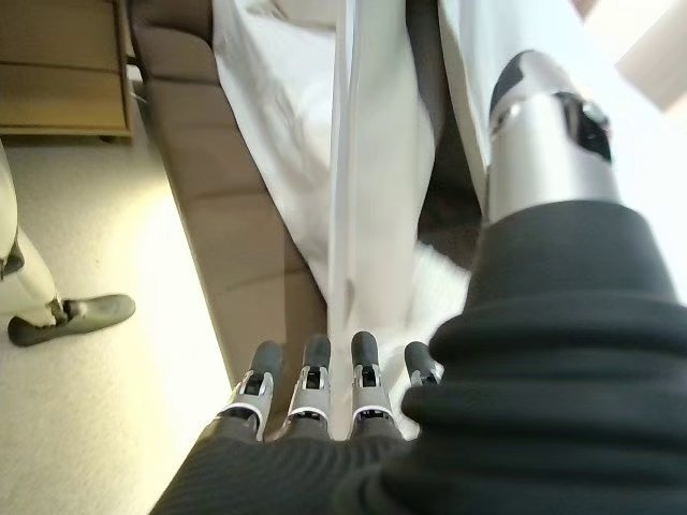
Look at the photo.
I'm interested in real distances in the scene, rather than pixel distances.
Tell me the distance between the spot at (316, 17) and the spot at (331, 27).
Approx. 4.5 cm
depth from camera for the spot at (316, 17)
Approx. 82.5 cm
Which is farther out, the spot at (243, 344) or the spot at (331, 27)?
The spot at (331, 27)
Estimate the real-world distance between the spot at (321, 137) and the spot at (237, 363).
Approx. 36.4 cm
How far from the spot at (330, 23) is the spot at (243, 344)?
Approx. 81.8 cm
